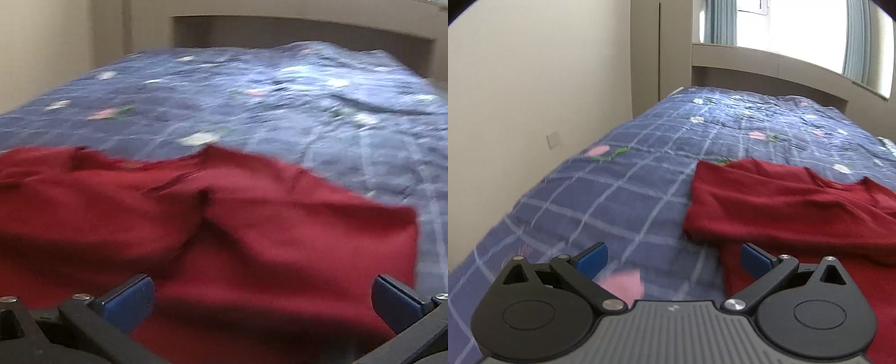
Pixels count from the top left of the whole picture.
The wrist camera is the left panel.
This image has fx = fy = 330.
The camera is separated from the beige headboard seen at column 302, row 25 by 5.4 feet.
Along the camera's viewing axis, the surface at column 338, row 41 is 5.3 feet out.
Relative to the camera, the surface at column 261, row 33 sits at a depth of 5.8 feet.
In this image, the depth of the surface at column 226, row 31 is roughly 6.1 feet.
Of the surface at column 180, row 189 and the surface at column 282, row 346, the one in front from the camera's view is the surface at column 282, row 346.
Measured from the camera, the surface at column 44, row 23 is 4.7 feet away.
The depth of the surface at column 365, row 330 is 0.5 feet.
